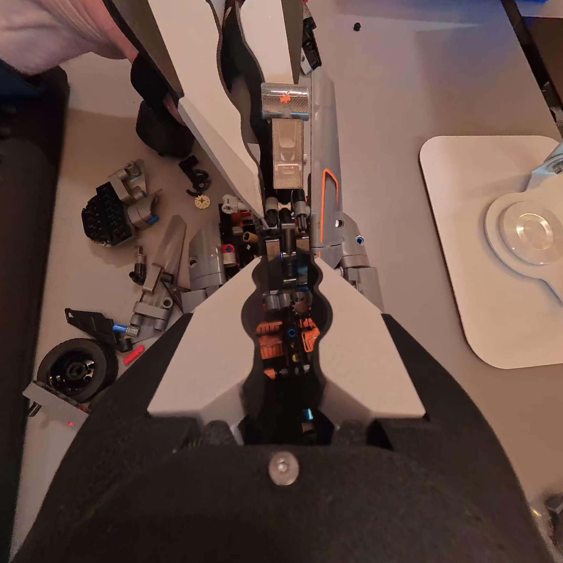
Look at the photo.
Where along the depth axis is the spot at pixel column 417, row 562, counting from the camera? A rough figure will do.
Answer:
around 0.04 m
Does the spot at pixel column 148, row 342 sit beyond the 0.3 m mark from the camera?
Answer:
no
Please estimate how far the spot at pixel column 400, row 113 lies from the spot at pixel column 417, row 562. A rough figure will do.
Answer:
around 0.34 m
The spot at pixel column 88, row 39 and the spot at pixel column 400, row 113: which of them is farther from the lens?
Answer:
the spot at pixel column 400, row 113
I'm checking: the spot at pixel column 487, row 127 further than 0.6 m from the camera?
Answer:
no
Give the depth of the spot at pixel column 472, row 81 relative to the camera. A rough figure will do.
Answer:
around 0.30 m
